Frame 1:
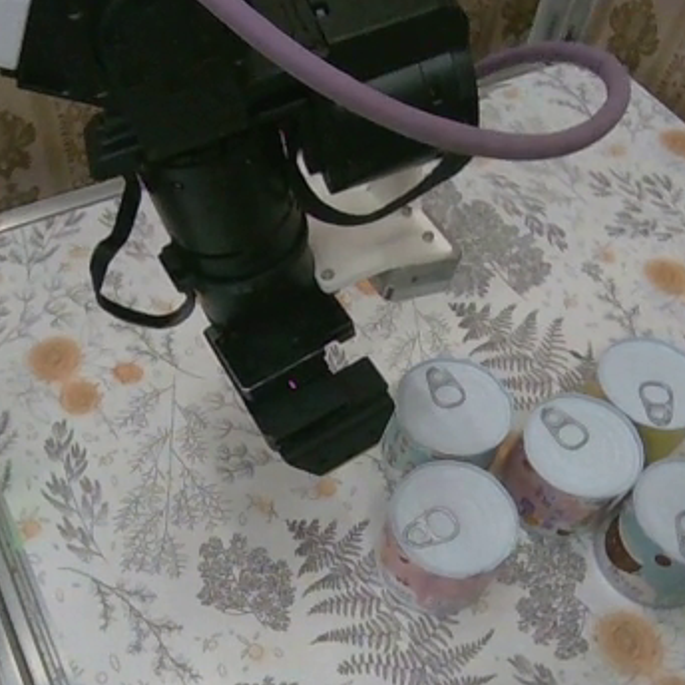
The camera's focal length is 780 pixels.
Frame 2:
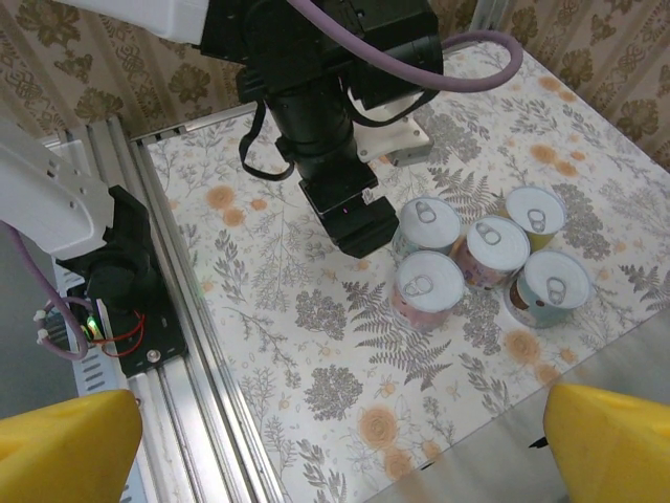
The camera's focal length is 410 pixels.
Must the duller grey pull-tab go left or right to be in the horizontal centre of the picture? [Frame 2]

left

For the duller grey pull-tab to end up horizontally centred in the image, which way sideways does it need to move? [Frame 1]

left

